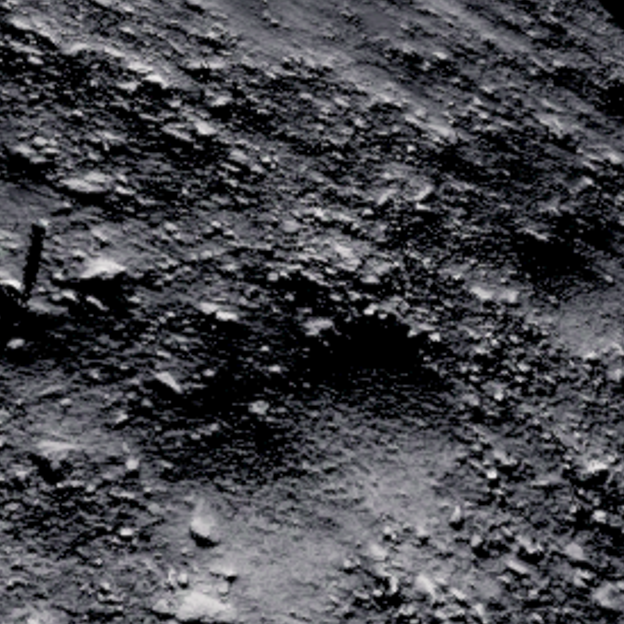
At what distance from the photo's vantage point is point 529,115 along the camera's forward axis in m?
4.27

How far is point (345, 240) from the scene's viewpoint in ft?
9.08

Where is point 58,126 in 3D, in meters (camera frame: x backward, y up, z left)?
(-2.43, 0.65, 0.88)

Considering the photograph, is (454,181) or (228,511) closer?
(228,511)

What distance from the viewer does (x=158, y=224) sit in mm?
2376

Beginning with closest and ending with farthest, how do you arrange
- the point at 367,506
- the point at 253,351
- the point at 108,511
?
the point at 108,511 → the point at 367,506 → the point at 253,351

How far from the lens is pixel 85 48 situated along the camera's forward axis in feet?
9.02

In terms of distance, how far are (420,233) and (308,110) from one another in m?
0.77

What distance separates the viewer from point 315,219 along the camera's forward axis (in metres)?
2.76

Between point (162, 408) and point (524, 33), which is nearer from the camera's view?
point (162, 408)

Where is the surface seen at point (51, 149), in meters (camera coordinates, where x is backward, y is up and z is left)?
(-2.35, 0.55, 0.87)

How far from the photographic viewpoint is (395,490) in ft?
7.19

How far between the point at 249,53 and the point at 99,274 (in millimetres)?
1614

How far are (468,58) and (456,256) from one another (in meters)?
1.97

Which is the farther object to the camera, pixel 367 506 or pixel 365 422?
pixel 365 422

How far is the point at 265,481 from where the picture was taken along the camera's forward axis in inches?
79.2

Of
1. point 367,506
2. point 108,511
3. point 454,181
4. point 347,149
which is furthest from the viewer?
point 454,181

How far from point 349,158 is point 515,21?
297 cm

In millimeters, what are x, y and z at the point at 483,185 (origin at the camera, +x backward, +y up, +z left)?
(-3497, 632, -831)

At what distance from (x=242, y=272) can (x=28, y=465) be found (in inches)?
37.0

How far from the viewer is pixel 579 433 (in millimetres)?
2712

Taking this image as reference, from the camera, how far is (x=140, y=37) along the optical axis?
296cm

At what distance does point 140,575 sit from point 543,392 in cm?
163
